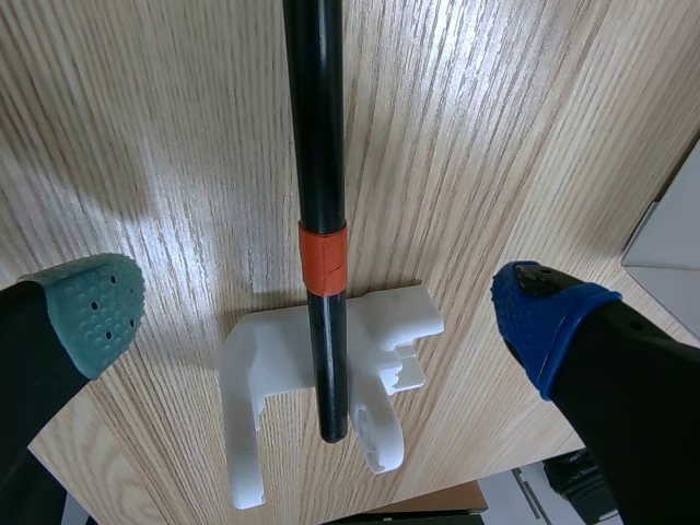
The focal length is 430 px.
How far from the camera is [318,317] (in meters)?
0.126

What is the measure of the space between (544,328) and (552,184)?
0.087 m

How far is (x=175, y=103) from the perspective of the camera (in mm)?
104

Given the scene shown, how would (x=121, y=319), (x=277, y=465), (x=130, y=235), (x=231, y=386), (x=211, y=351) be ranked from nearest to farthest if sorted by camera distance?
(x=121, y=319) < (x=130, y=235) < (x=231, y=386) < (x=211, y=351) < (x=277, y=465)

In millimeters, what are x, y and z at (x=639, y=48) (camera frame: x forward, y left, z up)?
(128, -85, 64)

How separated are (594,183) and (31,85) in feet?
0.585

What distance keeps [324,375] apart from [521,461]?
0.353 metres

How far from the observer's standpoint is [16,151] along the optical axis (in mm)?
101

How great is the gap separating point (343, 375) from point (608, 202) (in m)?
0.128

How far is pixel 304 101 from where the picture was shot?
85mm

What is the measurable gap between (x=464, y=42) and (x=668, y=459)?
0.335 ft

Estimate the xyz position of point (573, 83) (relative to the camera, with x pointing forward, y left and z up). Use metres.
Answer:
(0.130, -0.067, 0.054)

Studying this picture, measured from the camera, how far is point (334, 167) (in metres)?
0.097

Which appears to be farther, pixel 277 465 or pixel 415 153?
pixel 277 465

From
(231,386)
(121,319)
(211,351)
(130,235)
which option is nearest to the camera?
(121,319)

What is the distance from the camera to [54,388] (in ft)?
0.268

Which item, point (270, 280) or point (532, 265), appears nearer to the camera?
point (532, 265)

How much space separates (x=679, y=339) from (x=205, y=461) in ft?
1.060

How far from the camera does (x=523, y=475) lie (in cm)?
186.8

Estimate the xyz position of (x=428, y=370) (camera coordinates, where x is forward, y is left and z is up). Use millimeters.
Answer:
(232, -39, -60)

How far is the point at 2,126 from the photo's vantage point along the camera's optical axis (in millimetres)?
97

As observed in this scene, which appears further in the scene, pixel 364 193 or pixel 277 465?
pixel 277 465

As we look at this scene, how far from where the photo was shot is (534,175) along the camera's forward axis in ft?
0.501
